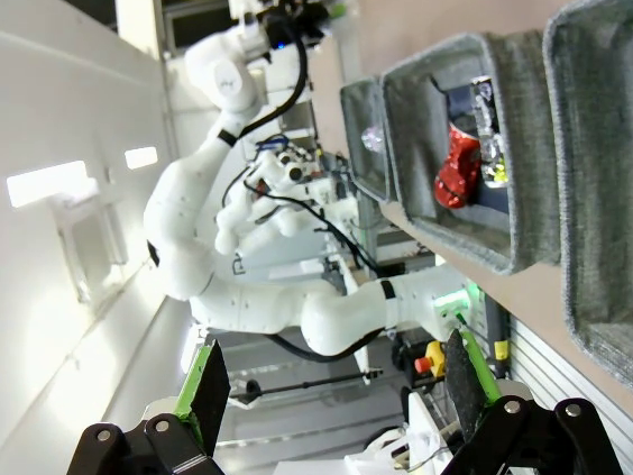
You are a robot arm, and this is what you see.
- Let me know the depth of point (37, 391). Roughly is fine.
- 169 centimeters.
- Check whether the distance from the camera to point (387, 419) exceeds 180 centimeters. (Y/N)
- Y
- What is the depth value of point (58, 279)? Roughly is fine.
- It's 216 centimeters away.
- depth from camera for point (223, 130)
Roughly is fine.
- Somewhere near 83 centimeters.
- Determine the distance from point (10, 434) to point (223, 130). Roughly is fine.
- It's about 178 centimeters.
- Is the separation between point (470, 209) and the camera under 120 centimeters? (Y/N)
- Y
